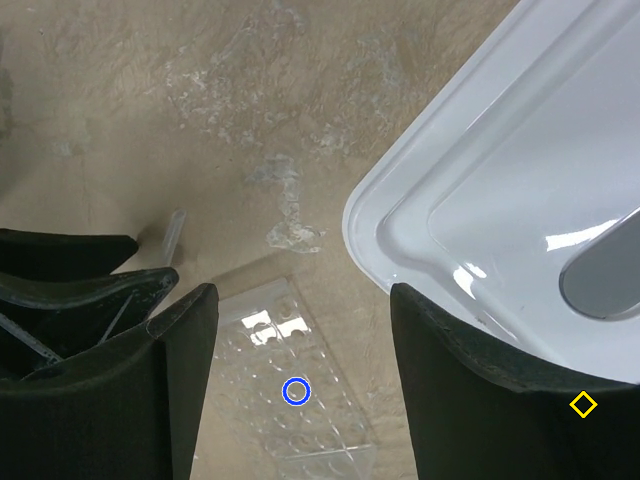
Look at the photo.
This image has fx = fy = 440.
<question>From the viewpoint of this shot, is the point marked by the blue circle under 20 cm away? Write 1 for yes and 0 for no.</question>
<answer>0</answer>
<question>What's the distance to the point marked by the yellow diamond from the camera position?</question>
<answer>The point marked by the yellow diamond sits about 4.6 cm away.</answer>
